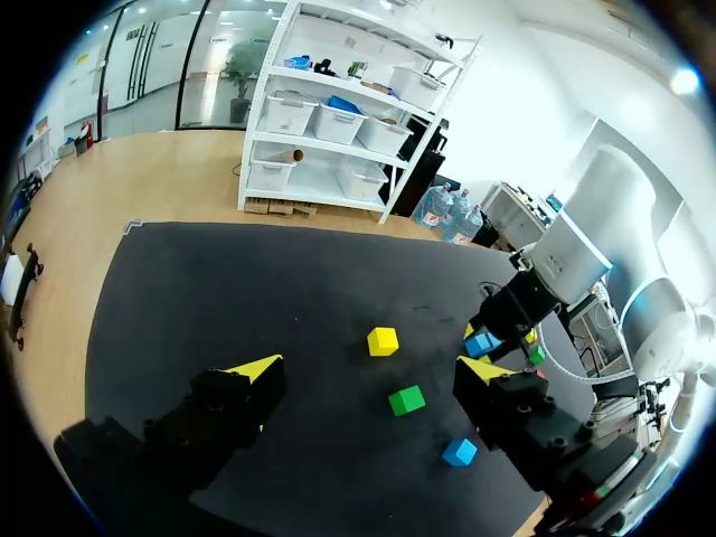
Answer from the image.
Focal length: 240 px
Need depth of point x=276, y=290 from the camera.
About 32 cm.
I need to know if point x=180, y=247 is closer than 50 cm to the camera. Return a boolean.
True
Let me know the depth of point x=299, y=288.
About 34 cm.
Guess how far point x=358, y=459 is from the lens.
About 21 cm.
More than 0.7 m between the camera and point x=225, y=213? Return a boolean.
True
